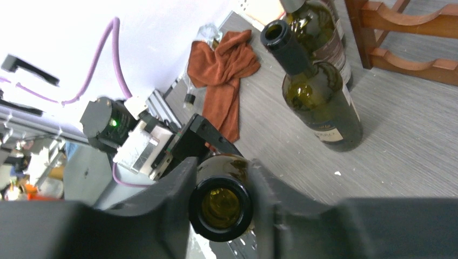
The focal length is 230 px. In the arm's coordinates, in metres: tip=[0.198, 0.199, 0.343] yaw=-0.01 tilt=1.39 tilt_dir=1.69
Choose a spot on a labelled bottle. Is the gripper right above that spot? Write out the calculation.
Labelled bottle: pixel (220, 199)
Spot straight below the gripper: (223, 161)
Gap right in the image ≈ 0.014 m
Gap up in the image ≈ -0.030 m
Image right, in the arm's axes = (cos(yaw), sin(yaw)) = (cos(-0.01), sin(-0.01)) = (1.000, -0.010)
Image up, in the arm's axes = (-sin(yaw), cos(yaw)) = (0.010, 1.000)
Move = gap right × image right + gap up × image up = 0.014 × (1.000, -0.010) + (-0.030) × (0.010, 1.000) = (0.014, -0.030) m
Target = tip + move = (0.198, 0.199) + (0.014, -0.030) = (0.212, 0.169) m
Distance to move = √(0.014² + (-0.030)²) = 0.033 m
Lined up (within 0.02 m)? 0.033 ≥ 0.02, so no
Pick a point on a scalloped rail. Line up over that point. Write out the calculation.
Scalloped rail: pixel (438, 70)
Spot straight below the gripper: (223, 161)
Gap right in the image ≈ 0.199 m
Gap up in the image ≈ 0.188 m
Image right, in the arm's axes = (cos(yaw), sin(yaw)) = (cos(-0.01), sin(-0.01)) = (1.000, -0.010)
Image up, in the arm's axes = (-sin(yaw), cos(yaw)) = (0.010, 1.000)
Move = gap right × image right + gap up × image up = 0.199 × (1.000, -0.010) + 0.188 × (0.010, 1.000) = (0.201, 0.186) m
Target = tip + move = (0.198, 0.199) + (0.201, 0.186) = (0.399, 0.385) m
Distance to move = √(0.201² + 0.186²) = 0.274 m
Lined up before the move (within 0.02 m)? 0.274 ≥ 0.02, so no
